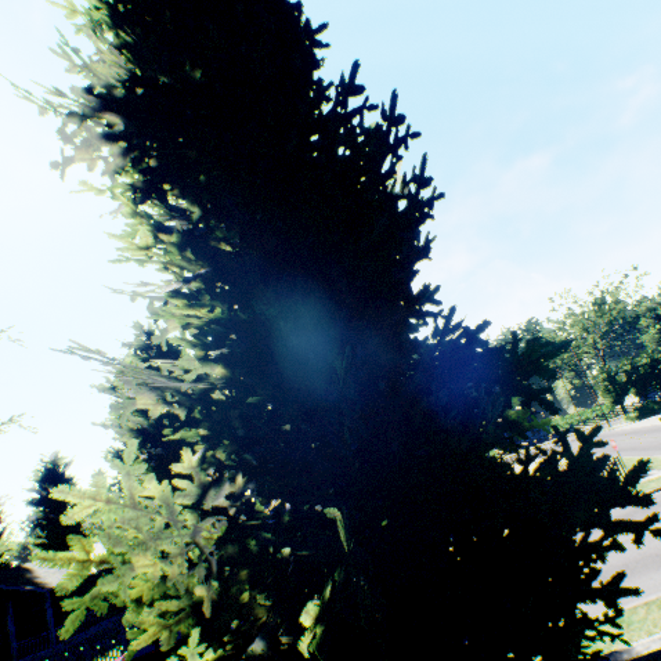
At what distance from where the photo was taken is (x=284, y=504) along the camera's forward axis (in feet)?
15.5

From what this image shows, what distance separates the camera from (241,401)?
5.90m

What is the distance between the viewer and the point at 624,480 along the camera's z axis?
4.57 metres

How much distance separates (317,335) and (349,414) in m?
1.35

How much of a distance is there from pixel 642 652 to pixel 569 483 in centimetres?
394

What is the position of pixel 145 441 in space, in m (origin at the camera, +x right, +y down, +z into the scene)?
(-9.32, 5.73, 23.44)

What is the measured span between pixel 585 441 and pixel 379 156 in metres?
5.26

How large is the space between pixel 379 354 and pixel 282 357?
4.29ft

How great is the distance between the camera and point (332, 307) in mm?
5315

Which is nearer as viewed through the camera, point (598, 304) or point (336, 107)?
point (336, 107)

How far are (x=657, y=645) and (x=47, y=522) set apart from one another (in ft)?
186

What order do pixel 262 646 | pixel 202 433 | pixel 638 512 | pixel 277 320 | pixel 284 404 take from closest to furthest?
pixel 262 646
pixel 284 404
pixel 277 320
pixel 202 433
pixel 638 512

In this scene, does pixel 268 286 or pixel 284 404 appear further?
pixel 268 286

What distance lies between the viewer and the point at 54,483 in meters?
49.6

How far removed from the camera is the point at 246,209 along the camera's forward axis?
5.90 m

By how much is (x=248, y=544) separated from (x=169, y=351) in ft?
67.8

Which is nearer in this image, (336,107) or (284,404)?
(284,404)

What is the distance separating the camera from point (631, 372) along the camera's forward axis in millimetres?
49640

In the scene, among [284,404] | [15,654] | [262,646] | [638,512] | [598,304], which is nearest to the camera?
[262,646]

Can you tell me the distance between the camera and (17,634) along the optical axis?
33.5 m

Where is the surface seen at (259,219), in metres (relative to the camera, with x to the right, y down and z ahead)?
(-0.98, -1.57, 6.47)

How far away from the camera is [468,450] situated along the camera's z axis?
12.5 ft

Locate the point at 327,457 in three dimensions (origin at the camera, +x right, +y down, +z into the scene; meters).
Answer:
(-0.03, 1.71, 5.93)
